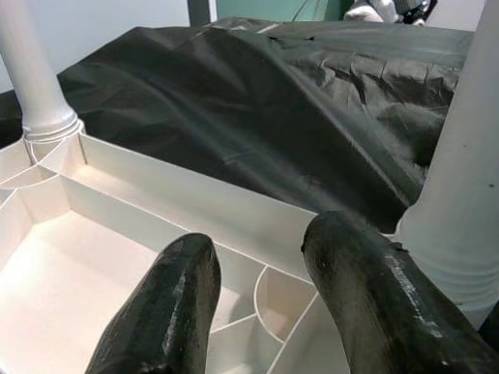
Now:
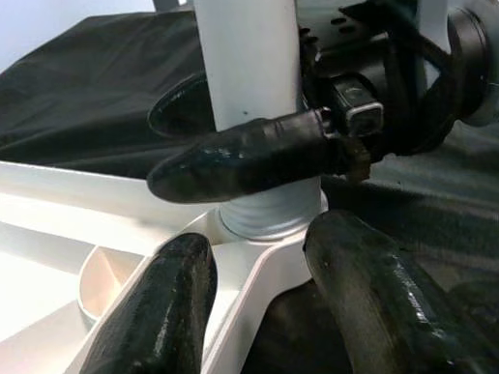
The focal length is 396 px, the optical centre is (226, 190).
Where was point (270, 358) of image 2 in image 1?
hidden
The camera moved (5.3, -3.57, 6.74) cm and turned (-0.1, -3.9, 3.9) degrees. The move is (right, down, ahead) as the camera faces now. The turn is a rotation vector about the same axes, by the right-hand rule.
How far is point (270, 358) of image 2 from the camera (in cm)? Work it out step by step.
Same point in image 1: hidden, so can't triangulate
Depth ≈ 18.5 cm
